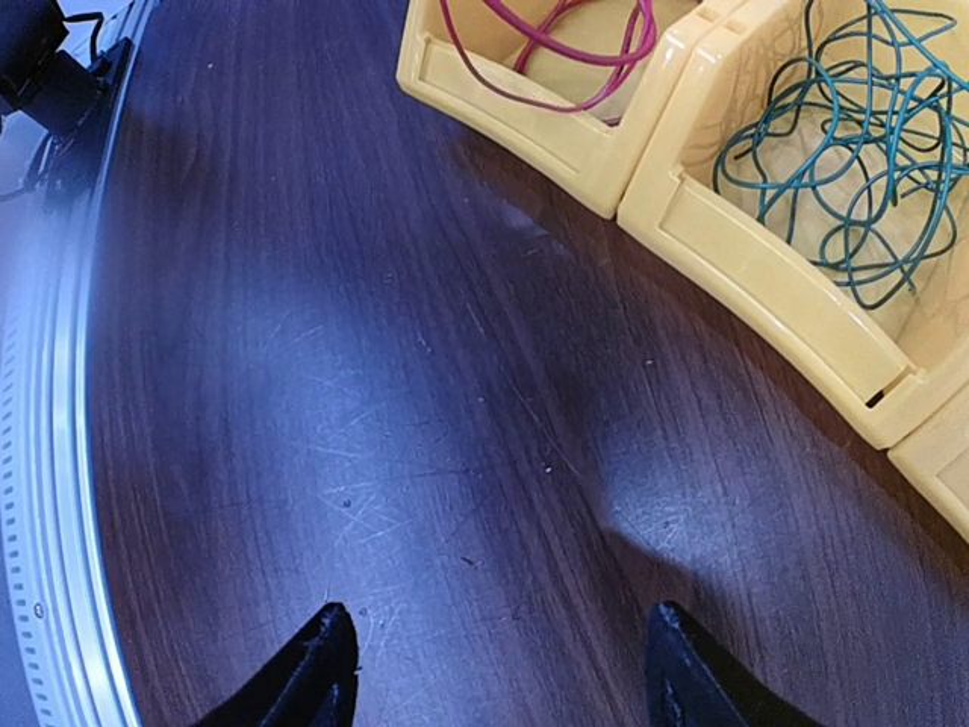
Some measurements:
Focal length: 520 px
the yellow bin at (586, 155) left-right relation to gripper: Right
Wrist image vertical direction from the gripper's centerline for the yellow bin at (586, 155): Up
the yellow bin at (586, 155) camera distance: 16.2 centimeters
